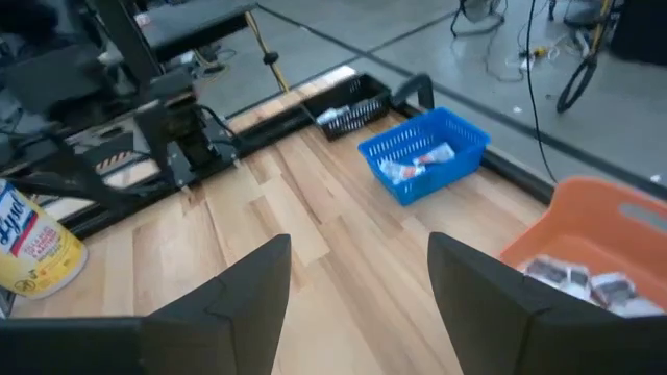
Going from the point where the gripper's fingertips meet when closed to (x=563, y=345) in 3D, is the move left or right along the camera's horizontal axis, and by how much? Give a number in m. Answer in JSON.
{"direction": "right", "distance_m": 0.026}

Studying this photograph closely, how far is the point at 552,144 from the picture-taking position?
64.69 inches

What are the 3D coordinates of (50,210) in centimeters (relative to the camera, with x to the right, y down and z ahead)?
(-57.5, 4.3, 68.6)

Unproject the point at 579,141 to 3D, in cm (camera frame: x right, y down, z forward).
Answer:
(120.4, -23.5, 161.0)

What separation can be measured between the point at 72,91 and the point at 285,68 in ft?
10.502

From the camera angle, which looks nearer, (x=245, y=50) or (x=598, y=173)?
(x=598, y=173)

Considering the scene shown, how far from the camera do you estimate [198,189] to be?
631mm

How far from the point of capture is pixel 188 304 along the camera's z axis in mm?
61

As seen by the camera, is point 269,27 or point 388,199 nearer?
point 388,199

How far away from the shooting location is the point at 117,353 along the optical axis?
0.035m

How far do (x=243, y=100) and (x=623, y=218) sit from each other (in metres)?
2.871

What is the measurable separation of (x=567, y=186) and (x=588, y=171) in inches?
56.88

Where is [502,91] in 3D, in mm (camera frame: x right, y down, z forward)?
(1068, -611, 2075)

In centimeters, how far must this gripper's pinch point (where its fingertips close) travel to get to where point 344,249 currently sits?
34.4

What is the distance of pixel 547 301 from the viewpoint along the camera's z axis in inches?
2.48

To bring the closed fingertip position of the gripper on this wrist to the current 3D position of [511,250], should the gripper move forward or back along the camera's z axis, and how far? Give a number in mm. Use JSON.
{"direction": "forward", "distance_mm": 230}

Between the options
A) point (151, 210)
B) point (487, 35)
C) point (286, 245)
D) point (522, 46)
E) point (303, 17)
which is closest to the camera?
point (286, 245)

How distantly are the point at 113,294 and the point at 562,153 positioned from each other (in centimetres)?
181.9

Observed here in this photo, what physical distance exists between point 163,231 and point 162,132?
305 mm

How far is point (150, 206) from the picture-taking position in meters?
0.628

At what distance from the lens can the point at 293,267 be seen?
1.468ft

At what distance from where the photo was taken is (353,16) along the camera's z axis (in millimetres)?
3839

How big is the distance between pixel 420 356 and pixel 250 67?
350.6 cm

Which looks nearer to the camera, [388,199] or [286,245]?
[286,245]

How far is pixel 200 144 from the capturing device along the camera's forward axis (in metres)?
0.623

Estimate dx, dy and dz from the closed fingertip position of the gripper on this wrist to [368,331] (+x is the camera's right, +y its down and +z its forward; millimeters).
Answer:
(30, 134, 252)

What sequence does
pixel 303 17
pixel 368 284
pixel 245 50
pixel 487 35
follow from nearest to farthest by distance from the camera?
pixel 368 284 < pixel 487 35 < pixel 245 50 < pixel 303 17
